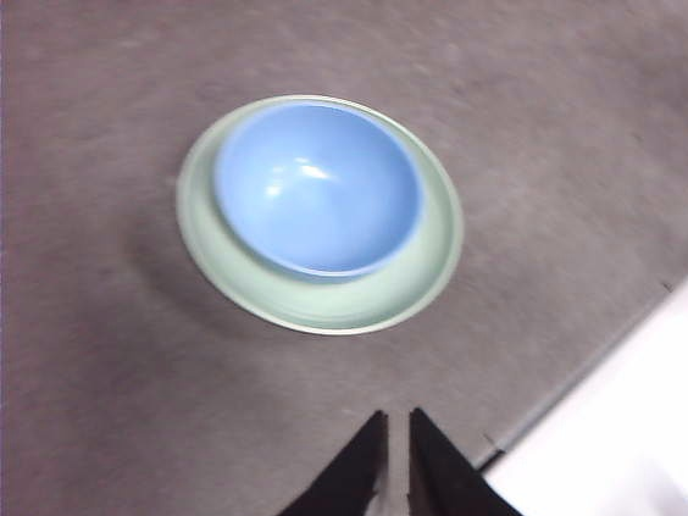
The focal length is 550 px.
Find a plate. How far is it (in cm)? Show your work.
Pixel: (365, 301)
Opposite edges: (177, 215), (461, 215)
Apparent size = 461 − 177 = 284 px
Actual size ≈ 20.9 cm
Distance = focal length × actual size / apparent size = 550 × 20.9 / 284 = 40.5 cm
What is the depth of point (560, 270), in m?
0.458
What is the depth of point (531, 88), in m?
0.538
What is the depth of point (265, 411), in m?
0.356
